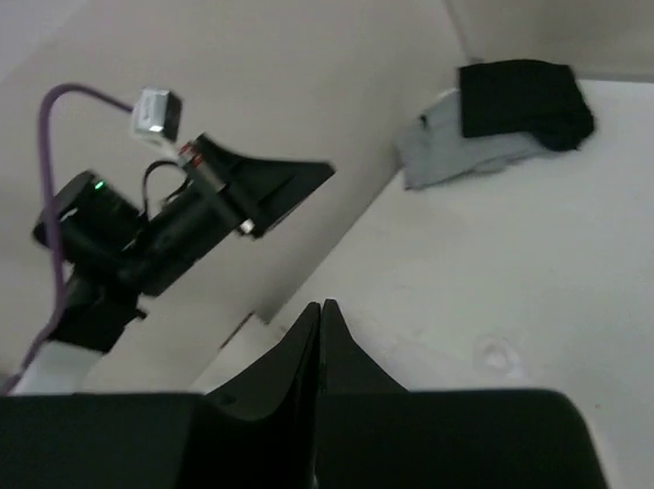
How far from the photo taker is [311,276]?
0.889m

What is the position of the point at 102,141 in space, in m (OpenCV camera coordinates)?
(-0.325, -0.149, 0.665)

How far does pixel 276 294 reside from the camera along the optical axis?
944mm

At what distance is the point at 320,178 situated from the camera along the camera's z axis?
1.353 ft

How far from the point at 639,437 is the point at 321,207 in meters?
0.650

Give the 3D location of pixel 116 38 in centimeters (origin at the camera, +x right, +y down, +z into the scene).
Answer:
(-29.0, -28.4, 63.3)

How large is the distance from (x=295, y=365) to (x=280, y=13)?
777 millimetres

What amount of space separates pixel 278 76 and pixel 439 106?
0.982ft

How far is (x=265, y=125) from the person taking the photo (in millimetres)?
804

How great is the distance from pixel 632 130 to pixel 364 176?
0.486 metres

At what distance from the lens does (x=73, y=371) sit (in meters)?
0.449

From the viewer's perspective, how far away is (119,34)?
0.634 meters

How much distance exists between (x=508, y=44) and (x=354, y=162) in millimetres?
385

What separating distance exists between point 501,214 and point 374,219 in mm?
249

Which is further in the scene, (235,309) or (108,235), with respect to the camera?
(235,309)

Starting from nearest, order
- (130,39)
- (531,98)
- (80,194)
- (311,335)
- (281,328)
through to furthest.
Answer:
(311,335) → (80,194) → (130,39) → (531,98) → (281,328)

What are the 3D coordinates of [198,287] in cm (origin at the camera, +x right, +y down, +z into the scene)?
(-23.5, 7.9, 83.8)

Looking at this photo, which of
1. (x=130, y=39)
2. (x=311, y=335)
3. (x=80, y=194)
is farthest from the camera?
(x=130, y=39)

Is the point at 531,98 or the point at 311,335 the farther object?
the point at 531,98

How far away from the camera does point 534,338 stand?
22.38 inches

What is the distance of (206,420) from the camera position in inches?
1.42

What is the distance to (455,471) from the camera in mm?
30
